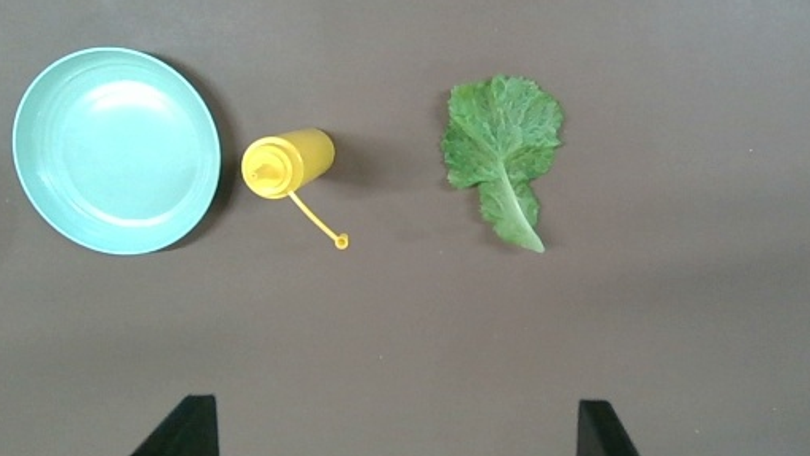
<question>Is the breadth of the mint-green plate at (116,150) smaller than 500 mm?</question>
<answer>Yep</answer>
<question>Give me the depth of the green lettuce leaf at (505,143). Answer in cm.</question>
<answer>58.5 cm</answer>
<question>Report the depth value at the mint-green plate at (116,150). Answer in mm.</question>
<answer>601 mm</answer>
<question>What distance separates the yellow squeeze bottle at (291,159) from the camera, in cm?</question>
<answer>46.1 cm</answer>
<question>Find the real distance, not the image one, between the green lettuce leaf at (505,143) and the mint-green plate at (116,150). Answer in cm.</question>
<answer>38.1 cm</answer>
